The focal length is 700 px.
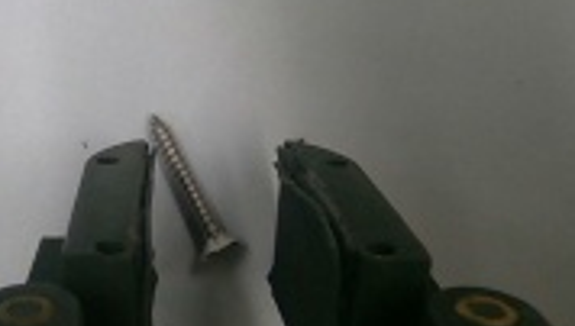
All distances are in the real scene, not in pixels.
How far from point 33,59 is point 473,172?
72mm

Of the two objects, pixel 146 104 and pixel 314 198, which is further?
pixel 146 104

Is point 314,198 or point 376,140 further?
point 376,140

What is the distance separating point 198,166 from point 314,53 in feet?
0.09

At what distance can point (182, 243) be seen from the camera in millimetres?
109

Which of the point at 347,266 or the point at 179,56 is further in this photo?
the point at 179,56

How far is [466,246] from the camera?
118 millimetres

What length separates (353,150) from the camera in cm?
11.6

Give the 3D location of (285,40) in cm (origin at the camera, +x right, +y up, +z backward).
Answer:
(-0.1, 2.0, -11.5)

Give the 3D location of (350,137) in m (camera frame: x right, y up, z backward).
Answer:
(0.009, 0.004, -0.116)

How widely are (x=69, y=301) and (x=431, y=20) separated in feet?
0.25

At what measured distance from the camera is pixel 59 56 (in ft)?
0.35

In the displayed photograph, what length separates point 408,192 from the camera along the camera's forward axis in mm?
117

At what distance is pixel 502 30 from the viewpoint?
12.1 centimetres

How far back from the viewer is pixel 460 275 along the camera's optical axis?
0.385 ft

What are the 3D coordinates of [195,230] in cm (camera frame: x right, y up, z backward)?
(-1.5, -1.1, -10.9)

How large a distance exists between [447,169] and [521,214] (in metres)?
0.01

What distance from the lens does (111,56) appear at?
0.11m

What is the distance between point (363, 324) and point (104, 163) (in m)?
0.04

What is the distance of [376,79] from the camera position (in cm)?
11.7

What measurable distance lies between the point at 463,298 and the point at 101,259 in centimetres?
3.7
